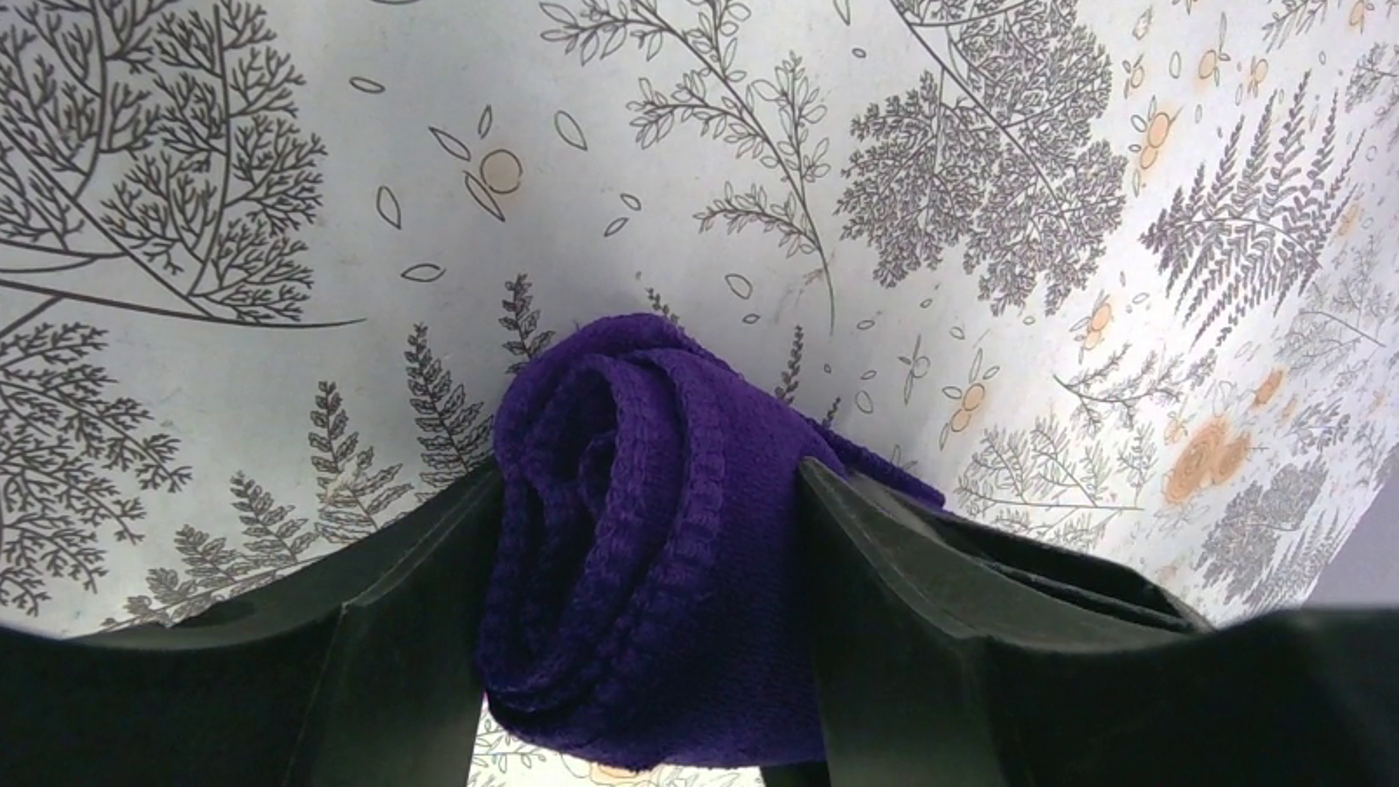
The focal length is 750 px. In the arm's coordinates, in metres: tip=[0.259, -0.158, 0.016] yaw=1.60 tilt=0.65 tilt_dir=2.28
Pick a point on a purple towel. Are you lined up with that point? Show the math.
Purple towel: at (642, 652)
Where the gripper would land, going straight down: (650, 474)
Gap right in the picture ~ -0.021 m
Gap up in the picture ~ -0.003 m
Picture right, in the arm's axes = (cos(yaw), sin(yaw)) = (cos(1.60), sin(1.60)) = (-0.029, 1.000)
Picture up, in the arm's axes = (-sin(yaw), cos(yaw)) = (-1.000, -0.029)
Move = gap right * picture right + gap up * picture up = -0.021 * (-0.029, 1.000) + (-0.003) * (-1.000, -0.029) = (0.004, -0.021) m
Goal = tip + move = (0.259, -0.158) + (0.004, -0.021) = (0.263, -0.179) m
Length of the move = sqrt(0.004**2 + (-0.021)**2) = 0.021 m
Lined up (within 0.02 m)? 0.021 >= 0.02, so no
